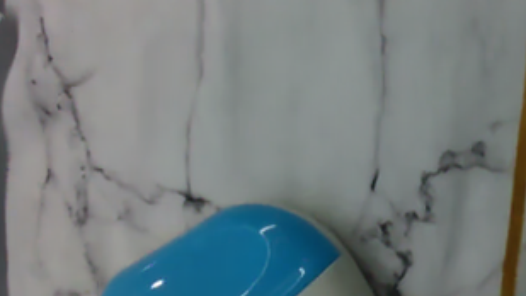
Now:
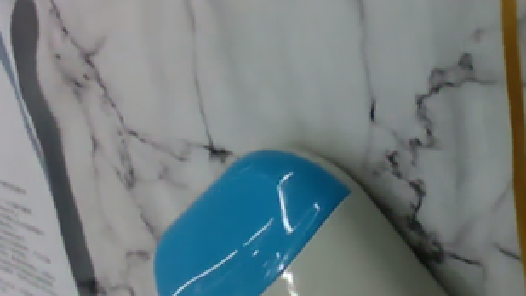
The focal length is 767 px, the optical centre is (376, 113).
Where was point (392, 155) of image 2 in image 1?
[385, 225]
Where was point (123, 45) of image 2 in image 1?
[113, 81]
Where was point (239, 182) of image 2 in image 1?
[219, 233]
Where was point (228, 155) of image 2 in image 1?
[206, 205]
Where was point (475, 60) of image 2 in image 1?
[488, 148]
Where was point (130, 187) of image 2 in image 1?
[79, 225]
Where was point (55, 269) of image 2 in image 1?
out of view
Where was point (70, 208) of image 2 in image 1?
out of view
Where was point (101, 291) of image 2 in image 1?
out of view
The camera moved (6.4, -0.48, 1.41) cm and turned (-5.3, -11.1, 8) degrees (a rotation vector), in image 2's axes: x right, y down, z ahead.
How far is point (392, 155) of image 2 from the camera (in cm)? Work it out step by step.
Same point in image 1: (385, 225)
Lens distortion: small
Corrected for the turn = (385, 225) rotated by (5.3, 11.1, -8) degrees = (546, 142)
Disparity in x = 546 - 392 = 154 px
Pixels from centre = 546 - 376 = 170 px
Depth = (focal length * move right - pixels from centre * move ahead) / disparity = (767 * 6.4 - 170 * 1.41) / 154 = (4908.8 - 239.7) / 154 = 4669.1 / 154 = 30.3 cm
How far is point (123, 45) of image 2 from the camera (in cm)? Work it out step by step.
Same point in image 1: (113, 81)
Lens distortion: small
Corrected for the turn = (113, 81) rotated by (5.3, 11.1, -8) degrees = (263, 38)
Disparity in x = 263 - 123 = 140 px
Pixels from centre = 263 - 376 = -113 px
Depth = (focal length * move right - pixels from centre * move ahead) / disparity = (767 * 6.4 - (-113) * 1.41) / 140 = (4908.8 - (-159.33)) / 140 = 5068.13 / 140 = 36.2 cm
